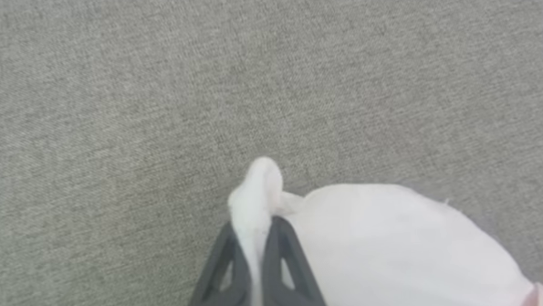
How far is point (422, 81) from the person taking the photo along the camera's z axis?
0.624 ft

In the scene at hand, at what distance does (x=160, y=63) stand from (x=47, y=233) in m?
0.08

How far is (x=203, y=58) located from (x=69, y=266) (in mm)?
94

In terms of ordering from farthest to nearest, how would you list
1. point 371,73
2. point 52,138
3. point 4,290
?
point 371,73
point 52,138
point 4,290

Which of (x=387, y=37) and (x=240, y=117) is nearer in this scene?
(x=240, y=117)

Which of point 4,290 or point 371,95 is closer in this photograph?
point 4,290

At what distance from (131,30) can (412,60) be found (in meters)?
0.12

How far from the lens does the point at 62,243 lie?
15.3 cm

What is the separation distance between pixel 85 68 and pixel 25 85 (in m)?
0.02

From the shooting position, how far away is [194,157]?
16.9 centimetres

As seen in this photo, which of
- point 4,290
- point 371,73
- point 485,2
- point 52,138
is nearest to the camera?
point 4,290

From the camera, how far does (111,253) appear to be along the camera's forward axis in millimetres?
153

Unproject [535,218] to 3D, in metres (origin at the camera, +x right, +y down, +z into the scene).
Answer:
(0.103, 0.025, 0.172)

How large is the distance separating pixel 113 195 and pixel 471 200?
0.442 feet

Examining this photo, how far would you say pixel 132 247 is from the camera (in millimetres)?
154

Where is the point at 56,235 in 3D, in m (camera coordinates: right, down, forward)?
(-0.075, 0.028, 0.154)

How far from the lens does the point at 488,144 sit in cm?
18.2

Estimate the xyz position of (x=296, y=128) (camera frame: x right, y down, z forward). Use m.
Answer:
(0.010, -0.010, 0.177)

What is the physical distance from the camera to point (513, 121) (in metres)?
0.19

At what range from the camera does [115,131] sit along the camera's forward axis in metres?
0.17

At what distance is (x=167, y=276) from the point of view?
0.15m

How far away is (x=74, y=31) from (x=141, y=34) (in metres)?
0.03

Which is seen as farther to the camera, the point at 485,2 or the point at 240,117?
the point at 485,2
